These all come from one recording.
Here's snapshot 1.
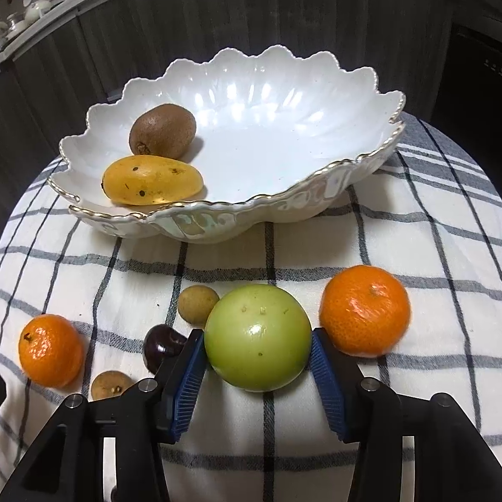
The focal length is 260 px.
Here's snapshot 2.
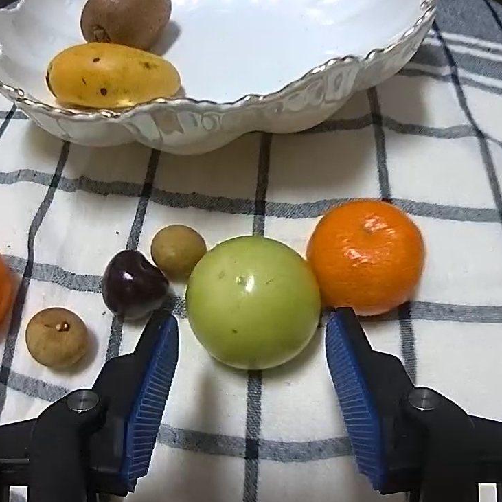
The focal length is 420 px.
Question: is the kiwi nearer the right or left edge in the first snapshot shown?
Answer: left

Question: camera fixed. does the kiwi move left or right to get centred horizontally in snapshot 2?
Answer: right

